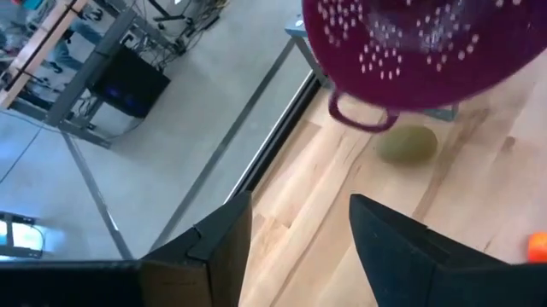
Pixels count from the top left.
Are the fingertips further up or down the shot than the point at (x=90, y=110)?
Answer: down
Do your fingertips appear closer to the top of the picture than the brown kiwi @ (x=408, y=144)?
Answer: no
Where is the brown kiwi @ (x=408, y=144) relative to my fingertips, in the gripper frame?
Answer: 14.3 cm right, 4.2 cm down, 21.1 cm forward
